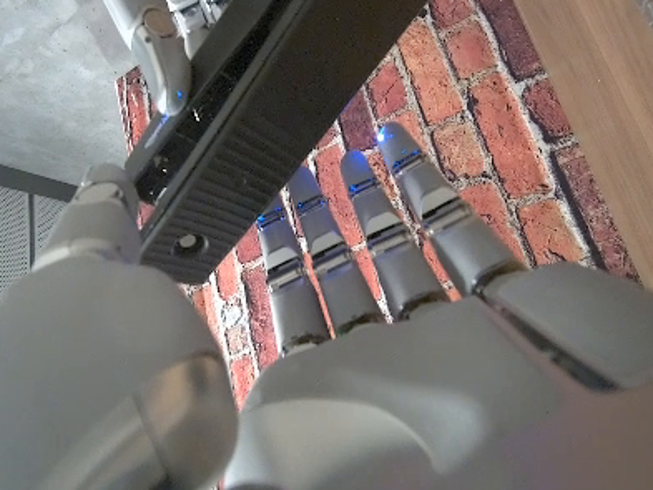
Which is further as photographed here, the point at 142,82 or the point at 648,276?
the point at 142,82

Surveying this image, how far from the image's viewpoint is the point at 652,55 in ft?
1.06

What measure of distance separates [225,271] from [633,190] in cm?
62.7

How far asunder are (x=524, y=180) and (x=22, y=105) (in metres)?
1.29

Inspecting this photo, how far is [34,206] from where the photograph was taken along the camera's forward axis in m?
1.27

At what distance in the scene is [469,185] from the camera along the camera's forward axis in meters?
0.58

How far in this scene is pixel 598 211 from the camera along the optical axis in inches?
20.75

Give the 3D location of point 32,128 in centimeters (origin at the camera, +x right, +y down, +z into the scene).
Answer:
(-94.4, -34.3, 109.4)

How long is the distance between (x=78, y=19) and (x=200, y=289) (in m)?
0.68

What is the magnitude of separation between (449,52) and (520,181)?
23.2 centimetres

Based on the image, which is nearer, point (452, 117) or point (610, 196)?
point (610, 196)

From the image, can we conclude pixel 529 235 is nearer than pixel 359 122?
Yes

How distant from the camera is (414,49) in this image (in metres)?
0.65

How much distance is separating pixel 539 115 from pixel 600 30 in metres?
0.19

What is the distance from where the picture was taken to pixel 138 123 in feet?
2.98

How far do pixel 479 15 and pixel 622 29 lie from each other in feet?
1.05

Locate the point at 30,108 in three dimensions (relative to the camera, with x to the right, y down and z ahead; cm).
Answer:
(-88.7, -37.6, 102.0)

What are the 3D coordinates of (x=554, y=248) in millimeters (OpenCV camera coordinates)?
(306, 3, 535)

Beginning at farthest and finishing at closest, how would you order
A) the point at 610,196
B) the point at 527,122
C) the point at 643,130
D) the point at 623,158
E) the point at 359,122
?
the point at 359,122 > the point at 527,122 > the point at 610,196 > the point at 623,158 > the point at 643,130

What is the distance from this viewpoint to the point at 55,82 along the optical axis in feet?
3.17

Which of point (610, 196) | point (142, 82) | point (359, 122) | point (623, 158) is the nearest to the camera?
point (623, 158)

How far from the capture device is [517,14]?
597 mm

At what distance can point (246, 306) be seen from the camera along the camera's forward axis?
0.70 m
